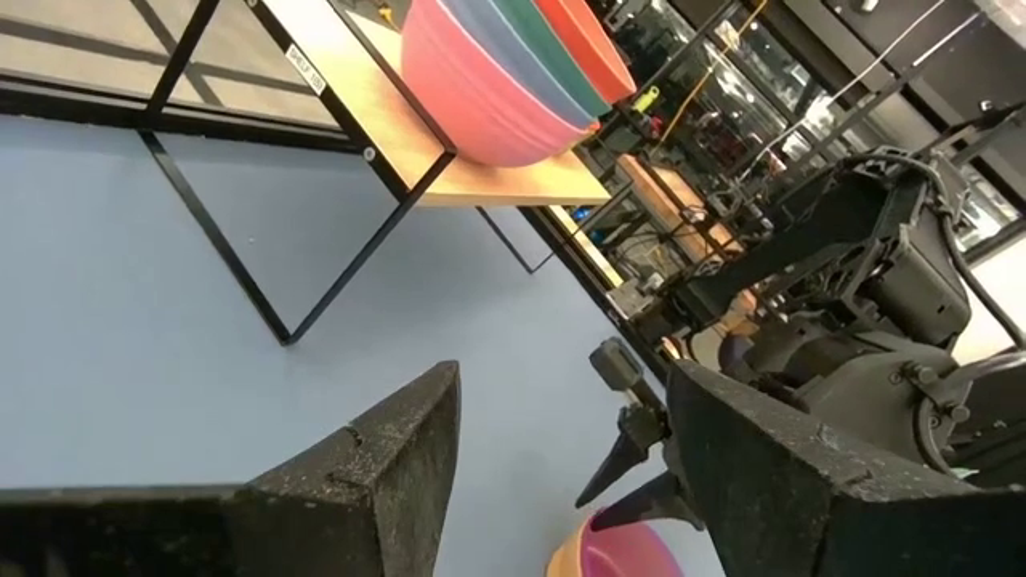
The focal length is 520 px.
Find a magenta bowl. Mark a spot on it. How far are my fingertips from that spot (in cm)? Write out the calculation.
Where the fingertips would meet: pixel (566, 384), depth ≈ 11.0 cm
Magenta bowl: pixel (507, 133), depth ≈ 33.2 cm
Ahead = object depth − fingertip depth = 33.2 − 11.0 = 22.2 cm
Right of the fingertips ≈ -1.7 cm
Down from the fingertips ≈ -12.1 cm
Straight-line distance = √(ahead² + right² + down²) = √(22.2² + (-1.7)² + (-12.1)²) = 25.3 cm
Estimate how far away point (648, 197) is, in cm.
177.5
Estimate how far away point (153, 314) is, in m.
0.30
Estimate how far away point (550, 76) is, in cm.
30.1
